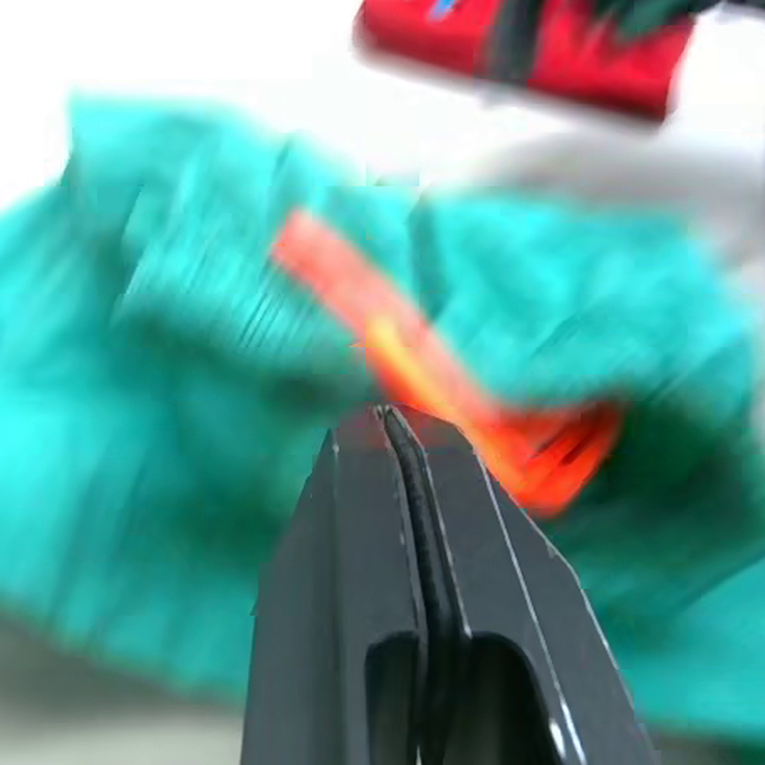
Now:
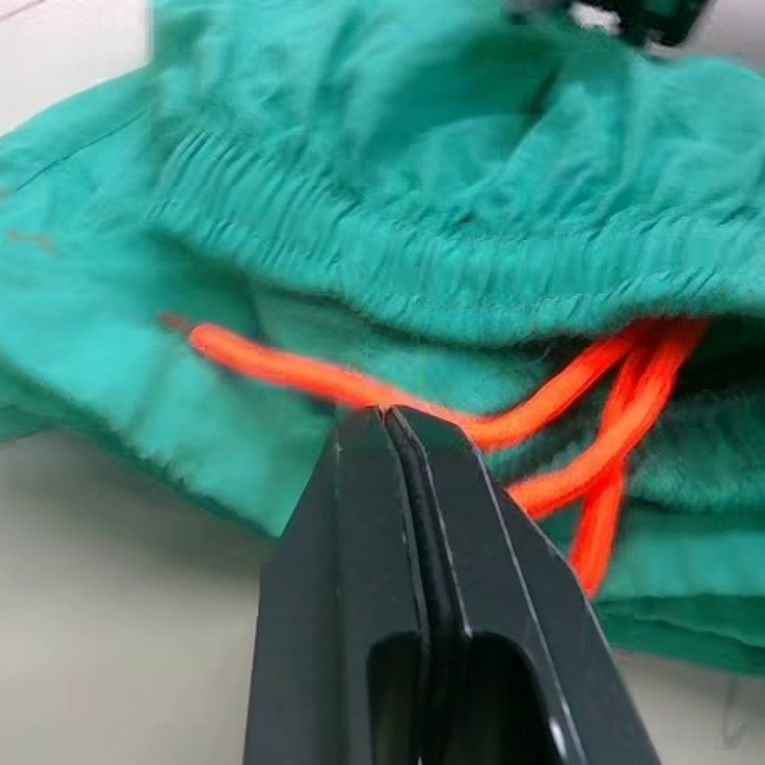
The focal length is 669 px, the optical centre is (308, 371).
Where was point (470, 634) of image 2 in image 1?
on the gripper
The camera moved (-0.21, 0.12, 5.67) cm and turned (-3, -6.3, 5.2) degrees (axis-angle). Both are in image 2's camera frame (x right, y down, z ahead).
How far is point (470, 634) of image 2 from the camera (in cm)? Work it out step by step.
In image 1: it moves with the camera, so can't triangulate
Depth by eye ~ 5.6 cm
